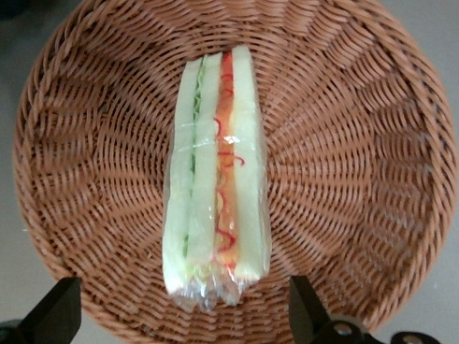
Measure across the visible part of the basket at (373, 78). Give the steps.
Physical size: about 28.9 cm
Edge pixels: (14, 153), (456, 153)
Size in the image = 456 - 14 = 442 px
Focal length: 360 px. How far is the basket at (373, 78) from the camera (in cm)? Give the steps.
Depth = focal length * physical size / size in the image = 360 * 28.9 / 442 = 23.5 cm
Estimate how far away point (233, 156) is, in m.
0.217
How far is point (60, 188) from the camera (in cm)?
25.8
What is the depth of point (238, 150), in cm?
21.8
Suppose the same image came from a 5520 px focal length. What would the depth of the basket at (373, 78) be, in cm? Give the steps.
Depth = focal length * physical size / size in the image = 5520 * 28.9 / 442 = 360.9 cm
